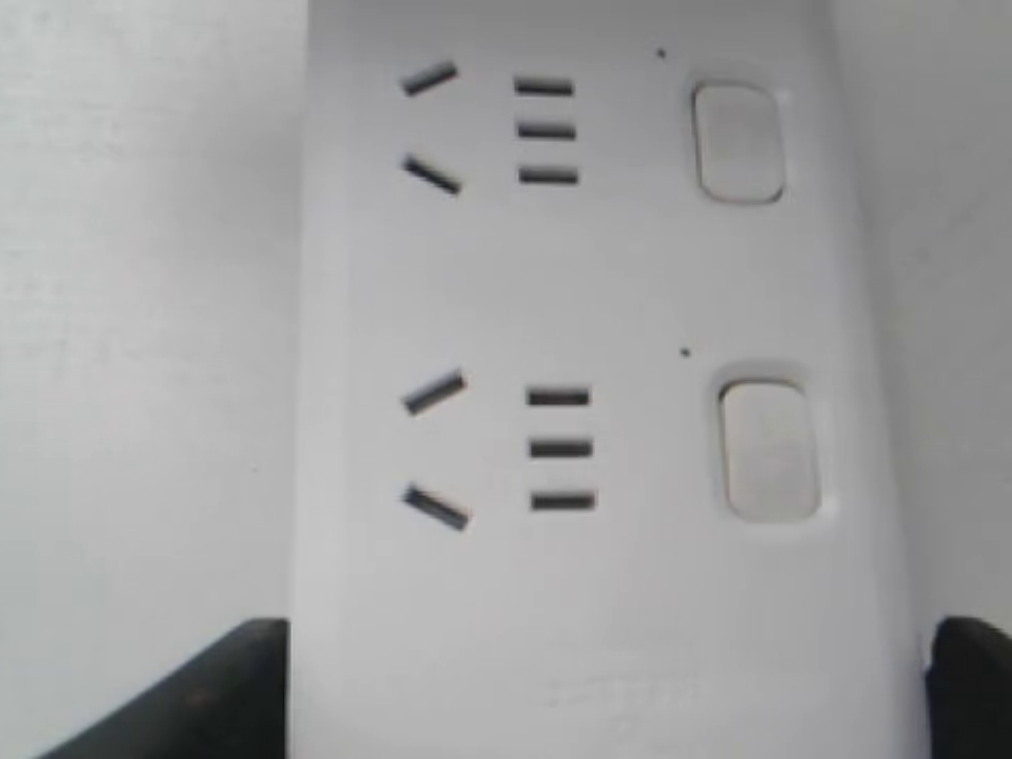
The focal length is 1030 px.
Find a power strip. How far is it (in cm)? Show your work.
Position in the image: (608, 673)
Edge pixels: (300, 465), (888, 465)
Apparent size = 888 - 300 = 588 px
Real size: about 7.0 cm
Depth = focal length * real size / apparent size = 1030 * 7.0 / 588 = 12.3 cm
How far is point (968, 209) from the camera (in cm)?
17.1
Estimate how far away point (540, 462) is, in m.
0.120
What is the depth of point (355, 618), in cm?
11.2
